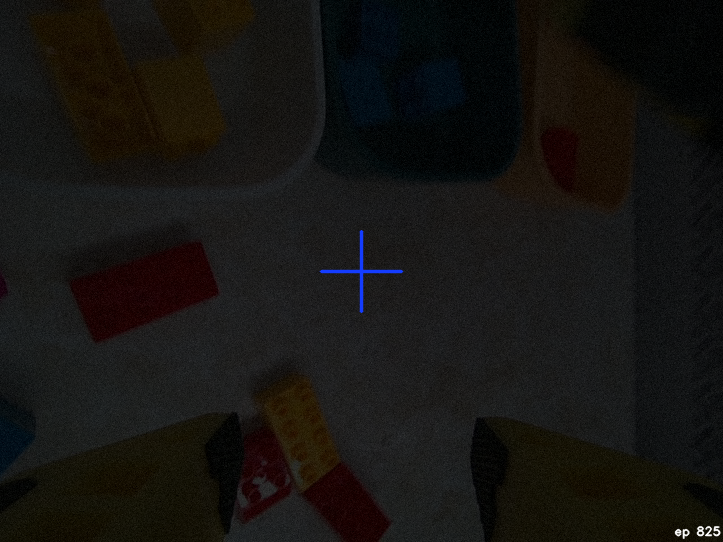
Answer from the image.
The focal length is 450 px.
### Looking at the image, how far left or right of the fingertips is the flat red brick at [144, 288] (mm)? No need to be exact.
Best guess: 105 mm left.

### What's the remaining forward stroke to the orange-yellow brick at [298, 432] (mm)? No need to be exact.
127 mm from the fingertips.

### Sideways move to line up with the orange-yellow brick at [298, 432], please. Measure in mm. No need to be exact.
I'd say 35 mm left.

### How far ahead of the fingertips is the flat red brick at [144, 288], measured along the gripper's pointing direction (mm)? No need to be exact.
Estimated 122 mm.

